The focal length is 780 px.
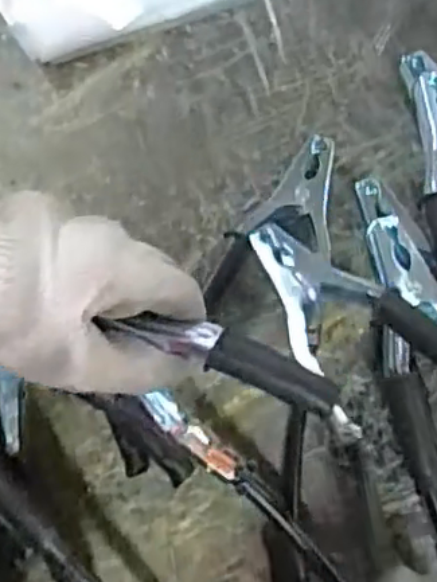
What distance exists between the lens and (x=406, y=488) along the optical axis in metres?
0.454

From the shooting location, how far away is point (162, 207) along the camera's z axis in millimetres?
525

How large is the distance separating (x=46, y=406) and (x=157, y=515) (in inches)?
3.58

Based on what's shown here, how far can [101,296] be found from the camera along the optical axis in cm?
35.7

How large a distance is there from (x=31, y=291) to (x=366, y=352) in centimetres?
21.6

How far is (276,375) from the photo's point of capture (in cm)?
36.6

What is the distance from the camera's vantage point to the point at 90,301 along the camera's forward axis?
35.7 cm

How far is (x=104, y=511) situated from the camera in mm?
458

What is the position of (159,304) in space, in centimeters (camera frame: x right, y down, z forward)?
(-2.6, 0.5, 37.1)

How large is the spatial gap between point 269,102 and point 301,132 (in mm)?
35

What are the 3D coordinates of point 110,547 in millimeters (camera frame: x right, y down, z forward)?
(-54, 131, 454)

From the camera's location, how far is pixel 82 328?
36.0 cm

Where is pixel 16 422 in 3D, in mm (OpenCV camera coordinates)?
(-99, 62, 423)

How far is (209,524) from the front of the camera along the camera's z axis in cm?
45.6

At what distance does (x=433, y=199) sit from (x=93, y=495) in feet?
0.828

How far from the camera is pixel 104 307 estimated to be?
1.181 feet
